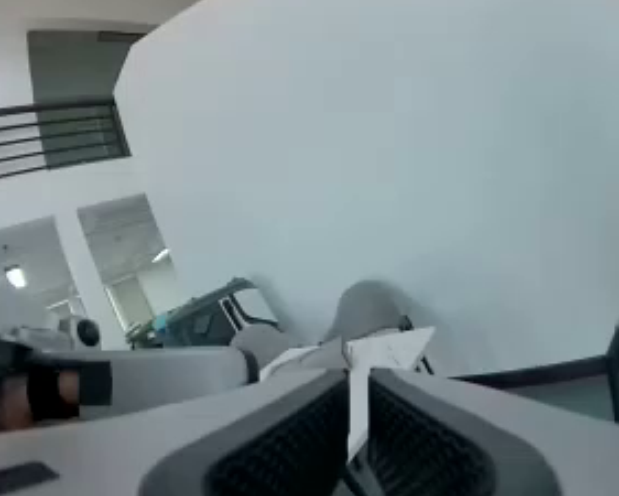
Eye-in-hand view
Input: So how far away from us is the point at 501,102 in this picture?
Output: Around 1.110 m.
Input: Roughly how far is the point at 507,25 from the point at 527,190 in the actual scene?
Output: Around 0.680 m.
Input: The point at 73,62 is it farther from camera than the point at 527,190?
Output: Yes.
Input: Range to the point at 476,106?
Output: Around 1.179 m.
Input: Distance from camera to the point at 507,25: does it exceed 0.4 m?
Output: Yes.
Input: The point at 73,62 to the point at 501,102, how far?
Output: Around 5.064 m.
